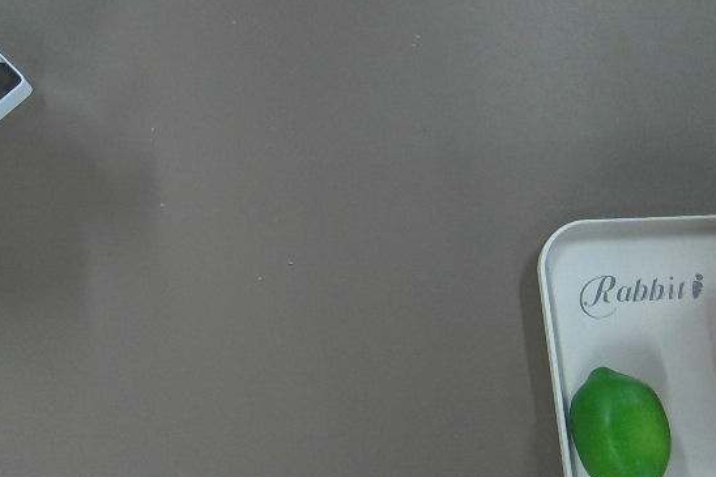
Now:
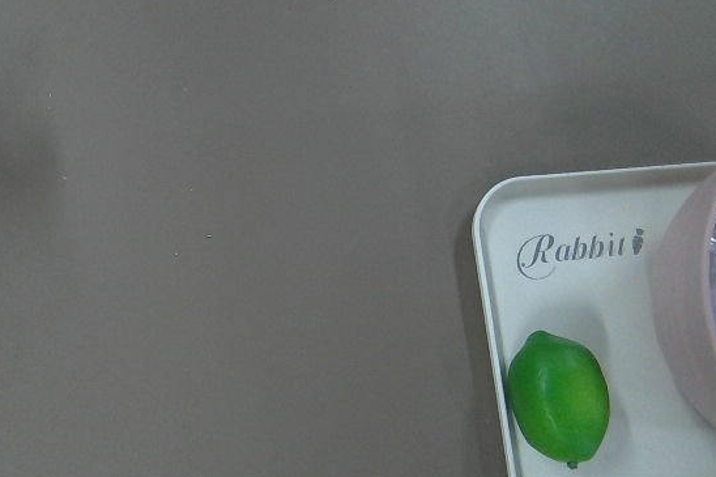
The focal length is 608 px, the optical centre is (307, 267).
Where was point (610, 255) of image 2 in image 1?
[670, 298]
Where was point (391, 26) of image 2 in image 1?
[464, 76]
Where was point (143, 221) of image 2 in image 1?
[231, 247]
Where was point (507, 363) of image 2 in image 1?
[569, 397]
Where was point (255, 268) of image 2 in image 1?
[332, 295]
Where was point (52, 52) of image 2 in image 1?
[156, 91]
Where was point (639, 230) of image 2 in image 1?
[699, 276]
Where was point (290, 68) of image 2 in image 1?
[370, 112]
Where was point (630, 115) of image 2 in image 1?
[691, 165]
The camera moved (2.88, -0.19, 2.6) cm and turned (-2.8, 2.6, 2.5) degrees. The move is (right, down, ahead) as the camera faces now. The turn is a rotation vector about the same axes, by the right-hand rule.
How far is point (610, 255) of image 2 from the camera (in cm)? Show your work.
In image 1: (670, 298)
Lens distortion: small
With the camera's turn undone = (670, 298) rotated by (2.8, -2.6, -2.5) degrees = (634, 253)
Parallax in x = 634 − 610 = 24 px
Pixels from centre = 634 − 307 = 327 px
Depth = (focal length × move right − pixels from centre × move ahead) / parallax = (608 × 2.88 − 327 × 2.6) / 24 = (1751.04 − 850.2) / 24 = 900.84 / 24 = 37.5 cm
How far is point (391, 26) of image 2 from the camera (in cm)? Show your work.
In image 1: (464, 76)
Lens distortion: small
With the camera's turn undone = (464, 76) rotated by (2.8, -2.6, -2.5) degrees = (428, 39)
Parallax in x = 428 − 391 = 37 px
Pixels from centre = 428 − 307 = 121 px
Depth = (focal length × move right − pixels from centre × move ahead) / parallax = (608 × 2.88 − 121 × 2.6) / 37 = (1751.04 − 314.6) / 37 = 1436.44 / 37 = 38.8 cm
